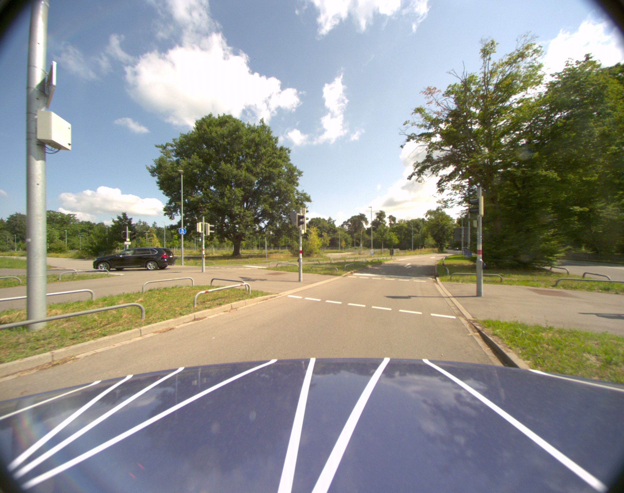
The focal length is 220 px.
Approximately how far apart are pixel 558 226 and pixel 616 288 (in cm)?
4185

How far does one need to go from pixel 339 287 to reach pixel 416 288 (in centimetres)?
333

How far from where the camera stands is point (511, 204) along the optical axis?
49.1 ft

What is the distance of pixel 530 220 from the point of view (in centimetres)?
1319

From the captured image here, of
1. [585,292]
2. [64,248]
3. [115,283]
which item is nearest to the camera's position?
[585,292]

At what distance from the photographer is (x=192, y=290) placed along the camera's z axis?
318 inches

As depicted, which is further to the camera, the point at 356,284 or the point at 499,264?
the point at 499,264

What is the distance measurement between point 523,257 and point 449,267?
5.25 m

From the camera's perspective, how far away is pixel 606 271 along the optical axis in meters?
14.9

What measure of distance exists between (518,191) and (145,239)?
249 ft

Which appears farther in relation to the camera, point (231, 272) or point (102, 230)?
point (102, 230)

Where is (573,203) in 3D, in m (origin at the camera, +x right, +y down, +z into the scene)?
(39.81, -6.99, 33.53)

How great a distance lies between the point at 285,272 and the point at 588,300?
1315 cm

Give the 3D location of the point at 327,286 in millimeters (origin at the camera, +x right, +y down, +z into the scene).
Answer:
(669, 1733, 10186)

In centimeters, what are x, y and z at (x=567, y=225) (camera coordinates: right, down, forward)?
(4063, -376, 3500)

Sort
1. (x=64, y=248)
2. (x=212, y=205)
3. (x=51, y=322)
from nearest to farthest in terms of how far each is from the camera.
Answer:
(x=51, y=322) < (x=212, y=205) < (x=64, y=248)

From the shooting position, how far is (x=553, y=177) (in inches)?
507

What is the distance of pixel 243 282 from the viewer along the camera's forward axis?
1076cm

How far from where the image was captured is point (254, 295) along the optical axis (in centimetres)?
737

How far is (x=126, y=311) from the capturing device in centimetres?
545

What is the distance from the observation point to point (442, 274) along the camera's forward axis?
1359cm

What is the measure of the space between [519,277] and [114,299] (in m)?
17.8

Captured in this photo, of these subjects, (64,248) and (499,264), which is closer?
(499,264)
